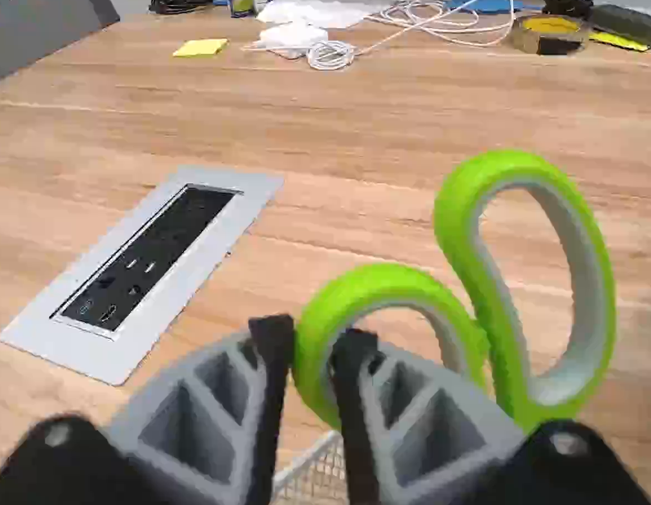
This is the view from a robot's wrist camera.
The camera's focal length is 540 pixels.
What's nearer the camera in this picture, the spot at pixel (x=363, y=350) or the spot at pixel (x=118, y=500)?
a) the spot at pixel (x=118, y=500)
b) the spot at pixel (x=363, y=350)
a)
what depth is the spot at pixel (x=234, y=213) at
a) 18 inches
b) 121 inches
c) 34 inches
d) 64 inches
a)
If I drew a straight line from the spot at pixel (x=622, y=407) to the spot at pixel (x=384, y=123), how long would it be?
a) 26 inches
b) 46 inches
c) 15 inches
c)
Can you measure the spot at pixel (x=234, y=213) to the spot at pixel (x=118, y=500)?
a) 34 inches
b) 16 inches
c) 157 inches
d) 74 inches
b)
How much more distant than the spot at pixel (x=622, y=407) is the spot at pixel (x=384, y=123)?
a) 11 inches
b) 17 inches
a)
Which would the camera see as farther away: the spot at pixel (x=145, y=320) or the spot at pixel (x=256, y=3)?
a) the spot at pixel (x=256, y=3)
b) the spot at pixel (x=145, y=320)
a)
